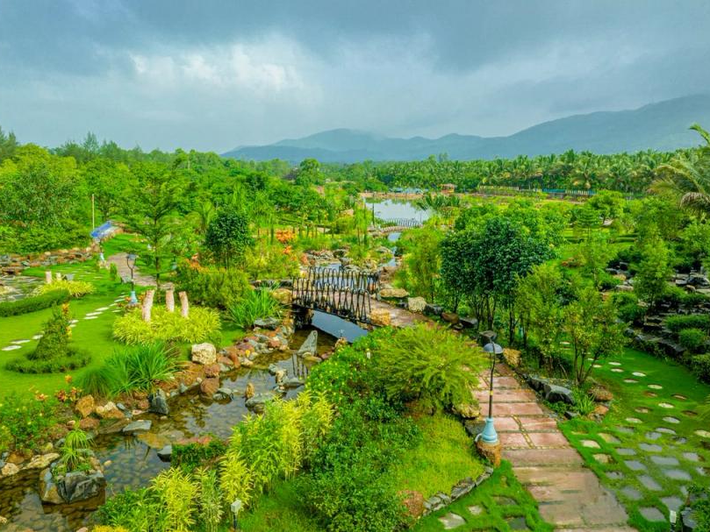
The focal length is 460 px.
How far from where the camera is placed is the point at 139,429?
36.1 feet

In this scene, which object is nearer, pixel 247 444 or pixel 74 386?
pixel 247 444

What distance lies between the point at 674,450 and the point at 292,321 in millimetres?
13593

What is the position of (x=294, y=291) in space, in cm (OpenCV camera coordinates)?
(-272, 115, 2081)

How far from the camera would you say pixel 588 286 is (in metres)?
12.5

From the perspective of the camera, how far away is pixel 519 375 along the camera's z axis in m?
12.2

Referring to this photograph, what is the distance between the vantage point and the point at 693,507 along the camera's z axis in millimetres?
6482

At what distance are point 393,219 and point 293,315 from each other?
4829 cm

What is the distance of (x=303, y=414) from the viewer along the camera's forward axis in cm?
873

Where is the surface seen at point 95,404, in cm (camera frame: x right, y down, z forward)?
(-625, 334, 1123)

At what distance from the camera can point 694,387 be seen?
1185cm

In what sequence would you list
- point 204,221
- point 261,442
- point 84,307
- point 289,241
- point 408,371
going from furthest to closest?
point 289,241 → point 204,221 → point 84,307 → point 408,371 → point 261,442

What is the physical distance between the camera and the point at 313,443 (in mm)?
8578

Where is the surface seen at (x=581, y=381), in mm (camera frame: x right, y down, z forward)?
(5746, 2938, 11484)

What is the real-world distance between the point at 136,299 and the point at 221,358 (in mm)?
5322

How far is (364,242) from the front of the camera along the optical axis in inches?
1491

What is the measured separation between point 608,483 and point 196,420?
30.3 feet

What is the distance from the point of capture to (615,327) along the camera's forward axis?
10.8 m

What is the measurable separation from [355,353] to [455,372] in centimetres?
323

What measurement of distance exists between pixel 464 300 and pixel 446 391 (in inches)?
348

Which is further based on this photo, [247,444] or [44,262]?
[44,262]

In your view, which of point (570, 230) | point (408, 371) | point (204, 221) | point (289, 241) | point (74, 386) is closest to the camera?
point (408, 371)

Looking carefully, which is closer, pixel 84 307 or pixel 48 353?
pixel 48 353
